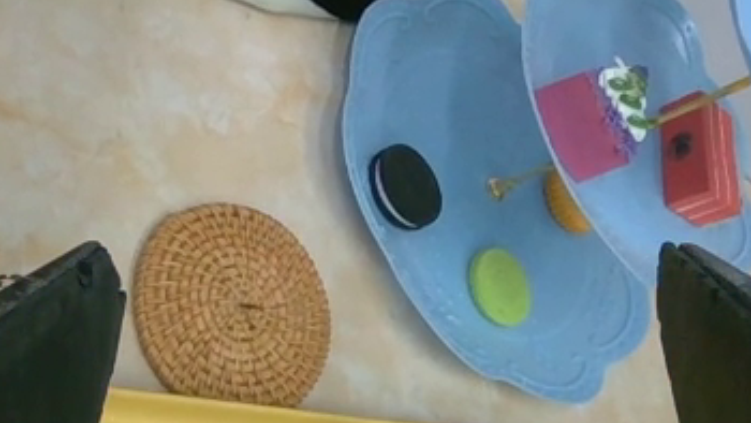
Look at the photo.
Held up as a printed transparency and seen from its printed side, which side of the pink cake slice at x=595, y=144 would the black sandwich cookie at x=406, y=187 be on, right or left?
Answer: left
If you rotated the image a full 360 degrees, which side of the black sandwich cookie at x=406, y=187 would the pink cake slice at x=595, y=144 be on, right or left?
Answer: right
